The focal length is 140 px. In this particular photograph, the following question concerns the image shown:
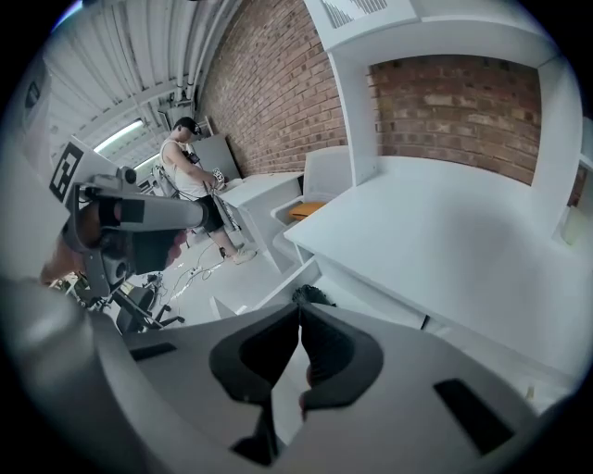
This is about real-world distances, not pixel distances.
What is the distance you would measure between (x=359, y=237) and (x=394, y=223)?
9.6cm

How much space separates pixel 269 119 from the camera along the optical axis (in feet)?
3.301

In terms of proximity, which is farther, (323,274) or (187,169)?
(187,169)

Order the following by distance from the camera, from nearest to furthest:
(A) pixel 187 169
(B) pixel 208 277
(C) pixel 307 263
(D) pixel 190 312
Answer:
(C) pixel 307 263 < (A) pixel 187 169 < (D) pixel 190 312 < (B) pixel 208 277

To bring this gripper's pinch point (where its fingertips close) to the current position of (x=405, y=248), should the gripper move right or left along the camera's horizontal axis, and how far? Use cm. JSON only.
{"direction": "right", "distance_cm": 20.7}

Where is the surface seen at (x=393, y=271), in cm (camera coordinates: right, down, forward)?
(15.5, 5.7, 20.1)

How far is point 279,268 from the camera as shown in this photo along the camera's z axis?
1223mm

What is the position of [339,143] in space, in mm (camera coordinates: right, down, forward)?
(244, -556, 733)

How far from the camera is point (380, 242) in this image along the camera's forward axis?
259 millimetres

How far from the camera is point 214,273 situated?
1.521 meters

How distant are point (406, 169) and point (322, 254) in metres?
0.555

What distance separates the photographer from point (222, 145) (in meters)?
1.756

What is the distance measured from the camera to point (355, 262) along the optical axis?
9.46 inches

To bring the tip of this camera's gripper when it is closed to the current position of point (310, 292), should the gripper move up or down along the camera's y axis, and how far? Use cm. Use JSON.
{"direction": "down", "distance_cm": 9.7}

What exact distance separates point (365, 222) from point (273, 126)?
3.986 ft

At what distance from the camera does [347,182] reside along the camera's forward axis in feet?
2.440

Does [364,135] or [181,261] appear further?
[181,261]

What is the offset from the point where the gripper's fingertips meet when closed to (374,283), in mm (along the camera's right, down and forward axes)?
(128, 22, 95)

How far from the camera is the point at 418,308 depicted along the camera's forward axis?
148 mm

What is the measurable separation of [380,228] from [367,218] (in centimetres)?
4.8

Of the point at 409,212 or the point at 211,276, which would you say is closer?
the point at 409,212

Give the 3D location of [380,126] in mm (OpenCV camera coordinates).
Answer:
(391, -530, 512)

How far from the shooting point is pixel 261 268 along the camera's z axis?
1.414 metres

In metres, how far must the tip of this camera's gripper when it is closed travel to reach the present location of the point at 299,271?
0.314

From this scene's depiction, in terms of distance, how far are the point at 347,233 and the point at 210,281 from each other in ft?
5.454

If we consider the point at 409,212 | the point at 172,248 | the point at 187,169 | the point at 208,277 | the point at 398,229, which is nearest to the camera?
the point at 172,248

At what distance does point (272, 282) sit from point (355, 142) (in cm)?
120.0
